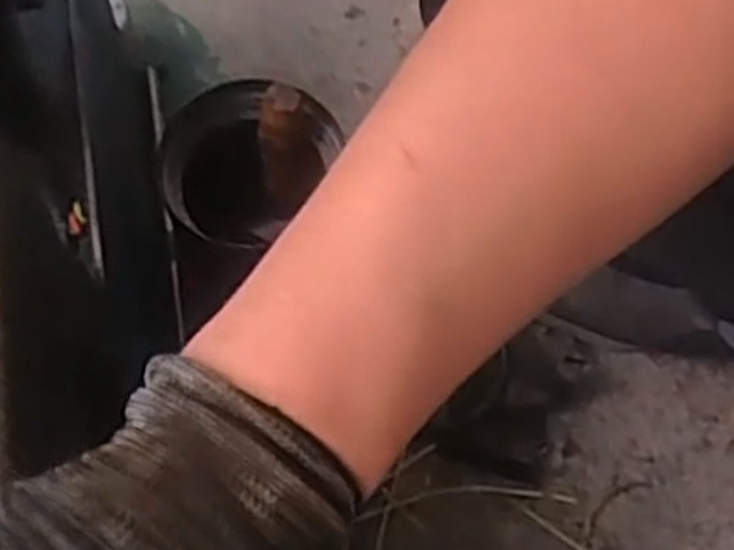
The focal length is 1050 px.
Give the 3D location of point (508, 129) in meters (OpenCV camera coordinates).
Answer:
(0.037, -0.038, 0.274)

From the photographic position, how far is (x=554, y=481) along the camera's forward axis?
0.757 m

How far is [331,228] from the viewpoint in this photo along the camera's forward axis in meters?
0.278

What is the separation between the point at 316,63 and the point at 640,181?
635 mm

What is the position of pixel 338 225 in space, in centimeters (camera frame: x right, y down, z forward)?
(-0.8, -1.3, 27.7)

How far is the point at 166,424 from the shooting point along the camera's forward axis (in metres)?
0.265

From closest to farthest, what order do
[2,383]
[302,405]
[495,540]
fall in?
1. [302,405]
2. [2,383]
3. [495,540]

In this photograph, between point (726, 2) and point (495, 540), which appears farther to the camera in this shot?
point (495, 540)

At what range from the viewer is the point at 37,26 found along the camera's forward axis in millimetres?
563

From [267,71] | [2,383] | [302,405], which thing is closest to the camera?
[302,405]

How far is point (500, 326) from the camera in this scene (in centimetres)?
28.9

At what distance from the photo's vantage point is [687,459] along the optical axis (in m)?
0.767

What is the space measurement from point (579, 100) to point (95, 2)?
554mm

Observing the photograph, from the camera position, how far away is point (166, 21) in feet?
2.956

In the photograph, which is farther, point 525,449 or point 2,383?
point 525,449

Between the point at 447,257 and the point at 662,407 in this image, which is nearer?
the point at 447,257

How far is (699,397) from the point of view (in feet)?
2.569

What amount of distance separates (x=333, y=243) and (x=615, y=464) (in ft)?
1.780

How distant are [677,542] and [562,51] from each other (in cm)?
55.6

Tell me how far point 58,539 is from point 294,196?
48.8 centimetres

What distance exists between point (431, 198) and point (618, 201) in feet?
0.180

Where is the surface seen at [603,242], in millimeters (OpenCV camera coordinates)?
(66, -9, 298)

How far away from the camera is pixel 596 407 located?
77.8 cm
